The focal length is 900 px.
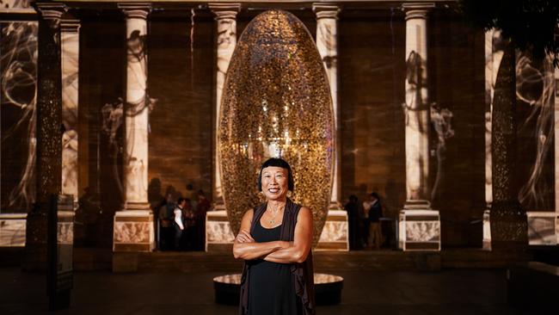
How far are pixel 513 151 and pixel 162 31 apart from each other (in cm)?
1197

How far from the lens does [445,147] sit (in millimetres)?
28859

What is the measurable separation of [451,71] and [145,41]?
32.7 feet

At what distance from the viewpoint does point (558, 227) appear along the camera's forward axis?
85.6ft

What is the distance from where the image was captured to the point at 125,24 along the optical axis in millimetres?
25844

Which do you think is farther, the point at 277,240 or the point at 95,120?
the point at 95,120

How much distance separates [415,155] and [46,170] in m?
10.1

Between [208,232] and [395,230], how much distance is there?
6170 millimetres

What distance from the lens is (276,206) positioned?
6930 mm

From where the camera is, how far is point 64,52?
26.8 m

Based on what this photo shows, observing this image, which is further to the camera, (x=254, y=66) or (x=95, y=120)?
(x=95, y=120)

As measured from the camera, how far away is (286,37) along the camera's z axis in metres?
14.5

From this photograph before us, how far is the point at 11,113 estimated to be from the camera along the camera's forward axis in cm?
2667

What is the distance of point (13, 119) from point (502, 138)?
553 inches

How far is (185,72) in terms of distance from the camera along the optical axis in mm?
29266

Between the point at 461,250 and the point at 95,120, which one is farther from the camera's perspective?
the point at 95,120

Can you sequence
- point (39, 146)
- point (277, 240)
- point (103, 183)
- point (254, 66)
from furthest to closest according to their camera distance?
point (103, 183)
point (39, 146)
point (254, 66)
point (277, 240)

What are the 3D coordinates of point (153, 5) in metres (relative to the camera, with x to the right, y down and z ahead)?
(-3.70, -4.46, 26.58)

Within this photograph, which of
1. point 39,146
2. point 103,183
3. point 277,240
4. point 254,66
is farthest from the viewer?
point 103,183

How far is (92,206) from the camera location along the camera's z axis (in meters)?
28.5

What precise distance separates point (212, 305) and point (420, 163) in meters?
11.8

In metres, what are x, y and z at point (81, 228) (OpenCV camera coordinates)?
(-6.04, 2.16, 27.53)

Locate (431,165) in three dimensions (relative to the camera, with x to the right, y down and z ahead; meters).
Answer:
(4.82, 0.26, 28.72)
